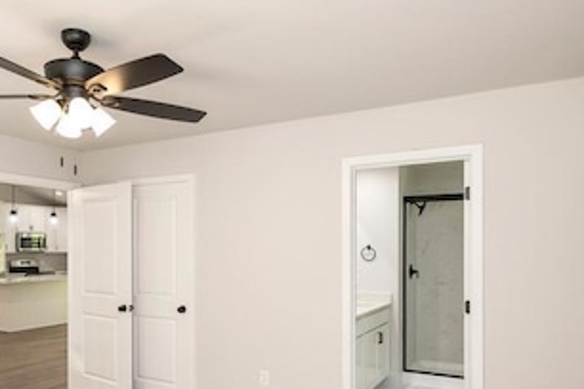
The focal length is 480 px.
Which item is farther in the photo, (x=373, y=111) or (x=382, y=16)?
(x=373, y=111)

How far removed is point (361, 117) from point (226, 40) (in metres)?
1.52

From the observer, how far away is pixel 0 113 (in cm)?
337

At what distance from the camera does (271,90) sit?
10.4ft

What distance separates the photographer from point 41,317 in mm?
7804

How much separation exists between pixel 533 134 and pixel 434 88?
2.14 ft

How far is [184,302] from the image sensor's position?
418 centimetres

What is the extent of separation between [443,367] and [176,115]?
4393 millimetres

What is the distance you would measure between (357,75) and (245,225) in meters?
1.57

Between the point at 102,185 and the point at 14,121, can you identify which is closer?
the point at 14,121

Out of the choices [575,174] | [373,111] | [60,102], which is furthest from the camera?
[373,111]

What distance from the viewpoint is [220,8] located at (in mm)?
2122

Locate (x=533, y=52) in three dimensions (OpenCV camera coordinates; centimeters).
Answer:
(119, -69, 278)

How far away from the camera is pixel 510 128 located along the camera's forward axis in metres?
3.30

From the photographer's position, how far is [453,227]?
222 inches

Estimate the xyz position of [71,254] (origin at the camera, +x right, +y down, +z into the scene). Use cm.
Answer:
(-228, 62, 458)

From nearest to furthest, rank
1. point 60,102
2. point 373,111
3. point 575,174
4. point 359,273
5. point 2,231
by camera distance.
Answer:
point 60,102
point 575,174
point 373,111
point 359,273
point 2,231

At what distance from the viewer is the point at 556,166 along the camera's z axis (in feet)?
10.4

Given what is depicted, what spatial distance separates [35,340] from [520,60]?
7171 millimetres

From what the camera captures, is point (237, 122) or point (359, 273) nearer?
point (237, 122)

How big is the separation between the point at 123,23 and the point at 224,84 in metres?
0.91

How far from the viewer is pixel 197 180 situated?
423cm

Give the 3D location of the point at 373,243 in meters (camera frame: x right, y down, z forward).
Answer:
(0.84, 0.57, 5.40)
